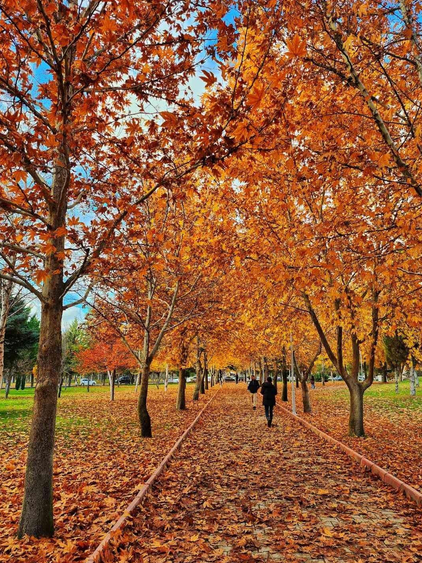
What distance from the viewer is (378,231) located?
6.41 m

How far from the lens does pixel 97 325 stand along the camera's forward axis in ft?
45.3

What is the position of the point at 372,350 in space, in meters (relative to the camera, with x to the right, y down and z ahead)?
(5.15, 2.19, 11.06)

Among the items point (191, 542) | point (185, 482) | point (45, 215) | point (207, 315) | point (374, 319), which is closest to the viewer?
point (191, 542)

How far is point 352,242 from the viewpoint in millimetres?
7278

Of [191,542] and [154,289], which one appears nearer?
[191,542]

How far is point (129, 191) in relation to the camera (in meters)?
7.61

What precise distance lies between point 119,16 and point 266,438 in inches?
483

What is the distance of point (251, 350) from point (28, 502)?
2364cm

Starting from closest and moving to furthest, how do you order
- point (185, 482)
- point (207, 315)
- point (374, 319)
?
point (185, 482) → point (374, 319) → point (207, 315)

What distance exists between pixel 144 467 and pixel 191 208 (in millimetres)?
9322

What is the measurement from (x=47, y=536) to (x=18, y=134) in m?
5.21

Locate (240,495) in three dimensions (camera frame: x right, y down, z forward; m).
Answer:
(0.56, 4.04, 6.61)

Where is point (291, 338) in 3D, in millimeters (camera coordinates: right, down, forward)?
(4149, 2900, 17897)

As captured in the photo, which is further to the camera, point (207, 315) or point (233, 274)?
point (207, 315)

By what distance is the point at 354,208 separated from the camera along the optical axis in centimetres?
831

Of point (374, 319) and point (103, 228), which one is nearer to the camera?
point (103, 228)

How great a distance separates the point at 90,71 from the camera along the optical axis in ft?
16.9

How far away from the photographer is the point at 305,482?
24.0 feet

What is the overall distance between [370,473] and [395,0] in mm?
9239

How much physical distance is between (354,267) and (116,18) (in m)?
5.92

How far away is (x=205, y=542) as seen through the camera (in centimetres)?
479

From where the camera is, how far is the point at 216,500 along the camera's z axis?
20.9ft
